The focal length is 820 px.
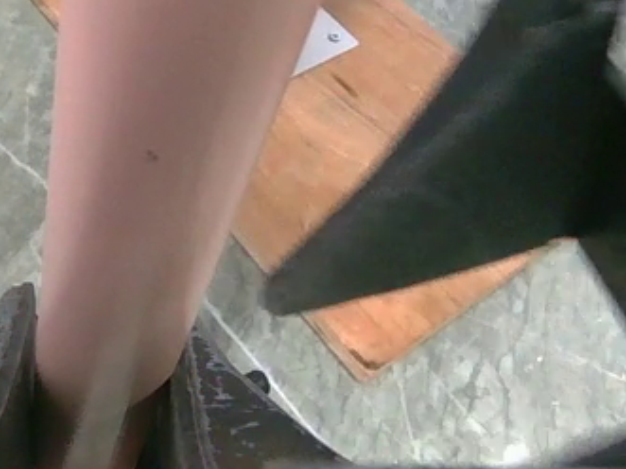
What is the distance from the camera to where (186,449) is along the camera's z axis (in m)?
0.085

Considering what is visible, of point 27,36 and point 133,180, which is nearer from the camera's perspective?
point 133,180

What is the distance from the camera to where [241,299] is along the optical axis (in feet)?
1.387

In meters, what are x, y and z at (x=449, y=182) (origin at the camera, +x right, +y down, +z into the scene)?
(0.028, -0.011, 0.186)

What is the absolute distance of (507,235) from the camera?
0.205m

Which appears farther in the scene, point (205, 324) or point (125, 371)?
point (205, 324)

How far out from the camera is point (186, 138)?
0.206 ft

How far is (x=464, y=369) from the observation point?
1.455ft

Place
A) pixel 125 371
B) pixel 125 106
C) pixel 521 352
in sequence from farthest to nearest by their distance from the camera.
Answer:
pixel 521 352 → pixel 125 371 → pixel 125 106

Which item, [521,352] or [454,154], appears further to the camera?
[521,352]

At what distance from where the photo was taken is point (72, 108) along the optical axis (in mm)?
62

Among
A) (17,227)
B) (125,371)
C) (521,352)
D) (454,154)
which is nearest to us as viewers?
(125,371)

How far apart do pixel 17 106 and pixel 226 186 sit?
0.414 m

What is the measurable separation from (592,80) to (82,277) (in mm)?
128

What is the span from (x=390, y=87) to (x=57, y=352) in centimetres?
45.4

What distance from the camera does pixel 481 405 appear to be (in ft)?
1.424

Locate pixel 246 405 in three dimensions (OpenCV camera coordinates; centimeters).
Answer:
(-0.8, 2.0, 9.5)

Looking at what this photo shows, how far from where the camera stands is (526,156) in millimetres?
186

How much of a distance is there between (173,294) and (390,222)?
0.111m

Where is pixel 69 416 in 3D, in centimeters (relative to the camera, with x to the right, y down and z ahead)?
(-3.2, 2.4, 10.4)

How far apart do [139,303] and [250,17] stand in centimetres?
3.7

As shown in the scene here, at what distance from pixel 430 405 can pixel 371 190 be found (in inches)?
10.16

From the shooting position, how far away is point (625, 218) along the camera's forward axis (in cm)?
19.4
